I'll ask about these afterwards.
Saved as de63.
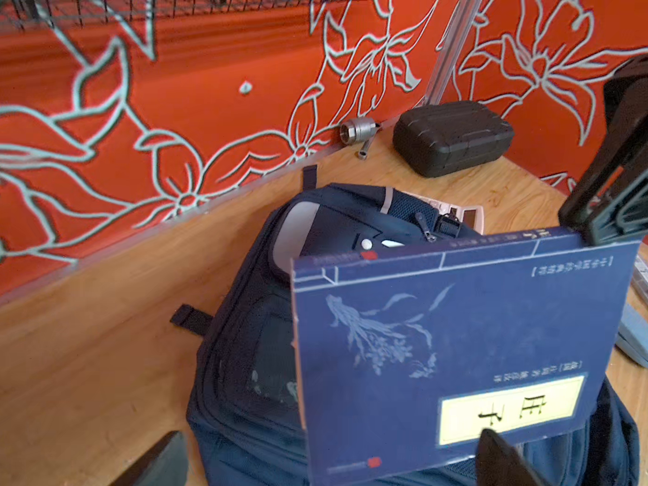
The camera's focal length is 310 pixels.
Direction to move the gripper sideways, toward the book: right.
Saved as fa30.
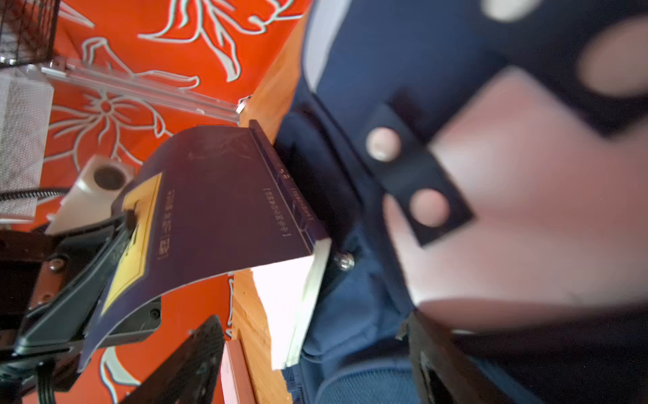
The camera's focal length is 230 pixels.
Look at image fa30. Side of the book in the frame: left.
